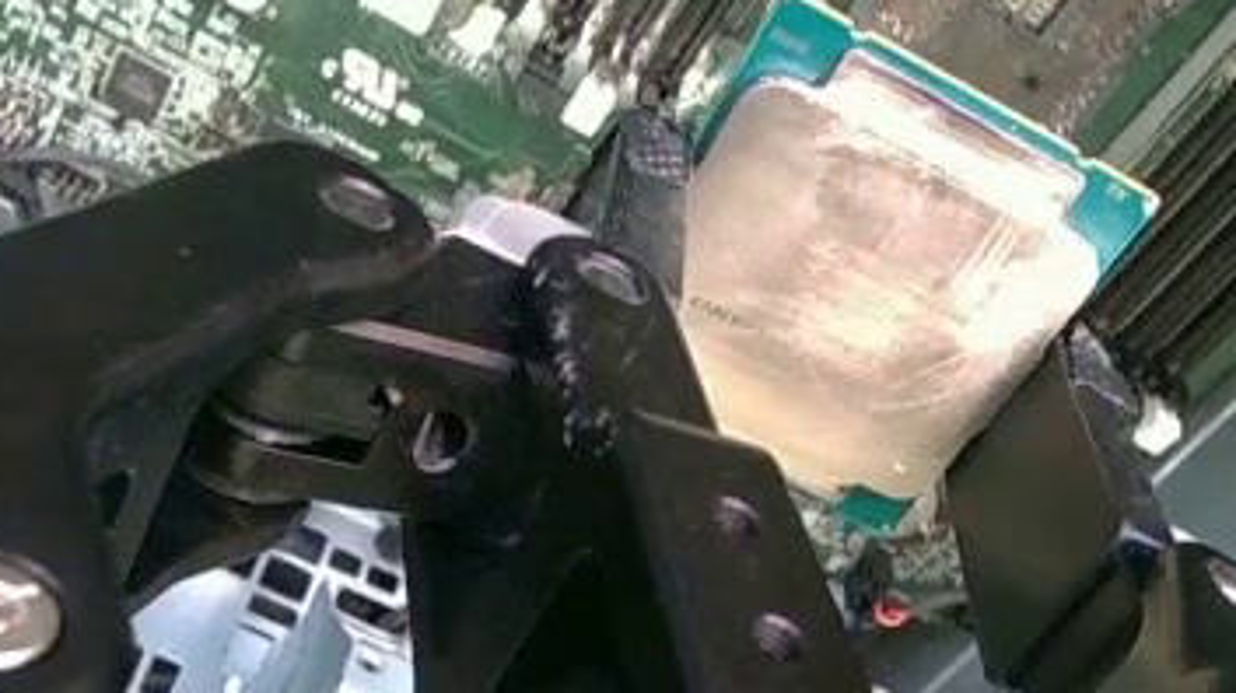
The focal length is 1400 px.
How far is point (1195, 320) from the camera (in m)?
0.290
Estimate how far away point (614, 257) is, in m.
0.116
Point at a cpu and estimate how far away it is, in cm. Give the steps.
Pixel: (880, 302)
Edges: (692, 176), (1028, 371)
Apparent span = √((1028 − 692)² + (371 − 176)²) = 388 px
Actual span ≈ 4.1 cm
Depth = focal length × actual span ÷ apparent span = 1400 × 4.1 ÷ 388 = 14.8 cm
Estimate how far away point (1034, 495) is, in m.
0.139
